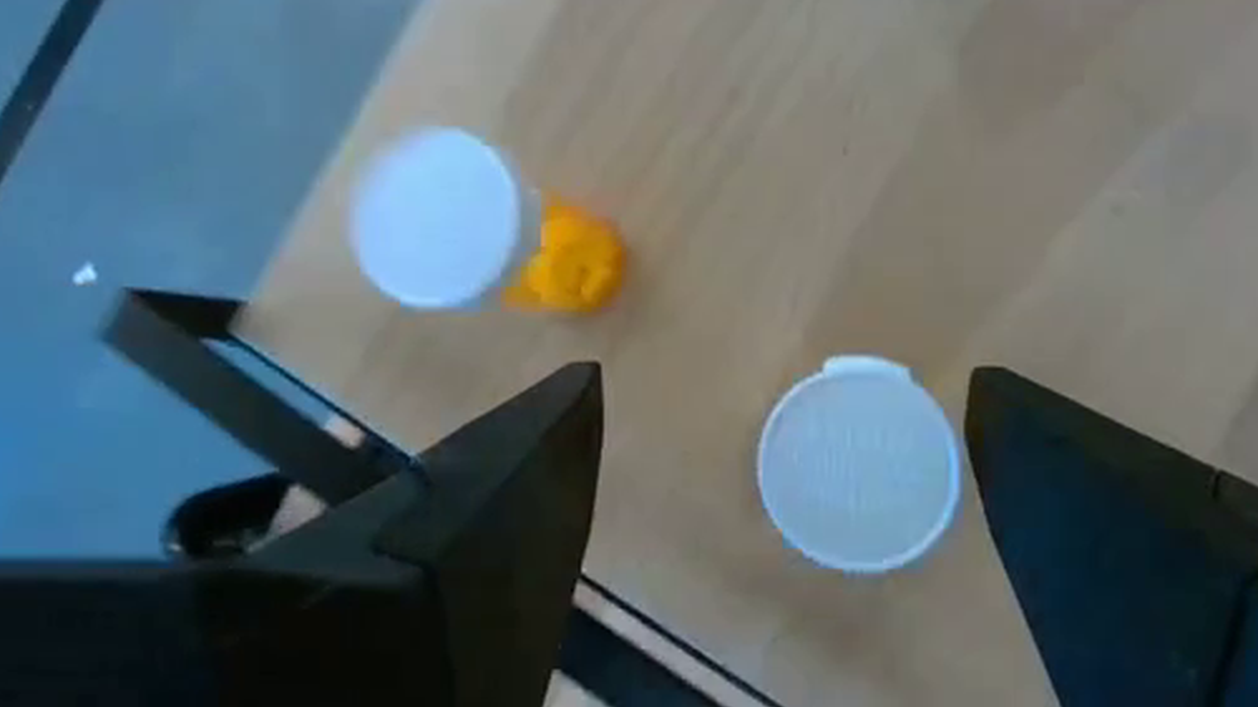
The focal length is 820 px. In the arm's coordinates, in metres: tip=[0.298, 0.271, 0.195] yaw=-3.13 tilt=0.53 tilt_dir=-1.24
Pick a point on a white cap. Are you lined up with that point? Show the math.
White cap: at (446, 207)
Where the gripper would land: (830, 399)
Error right in the picture ≈ -0.052 m
Error up in the picture ≈ 0.029 m
Picture right, in the arm's axes = (cos(yaw), sin(yaw)) = (cos(-3.13), sin(-3.13)) = (-1.000, -0.012)
Picture up, in the arm's axes = (-sin(yaw), cos(yaw)) = (0.012, -1.000)
Move = error right × picture right + error up × picture up = -0.052 × (-1.000, -0.012) + 0.029 × (0.012, -1.000) = (0.052, -0.028) m
New position = tip + move = (0.298, 0.271) + (0.052, -0.028) = (0.350, 0.243) m
Distance to move = √(0.052² + (-0.028)²) = 0.059 m
Lined up (within 0.02 m)? 0.059 ≥ 0.02, so no
